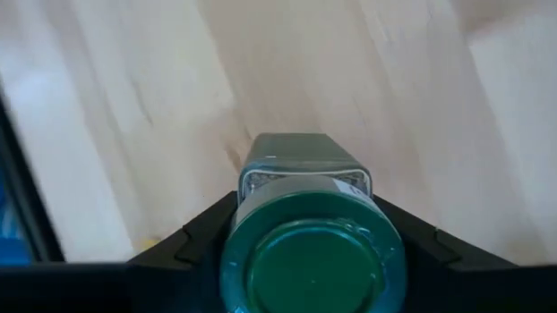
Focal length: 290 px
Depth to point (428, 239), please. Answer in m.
Maybe 0.070 meters.

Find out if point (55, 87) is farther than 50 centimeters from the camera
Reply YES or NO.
NO.

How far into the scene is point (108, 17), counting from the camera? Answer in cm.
Estimated at 21.1 centimeters.

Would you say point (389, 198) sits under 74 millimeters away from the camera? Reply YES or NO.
NO.

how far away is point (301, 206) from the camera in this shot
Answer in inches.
2.6 inches from the camera.

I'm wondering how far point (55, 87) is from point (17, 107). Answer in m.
Best guess: 0.042 meters.

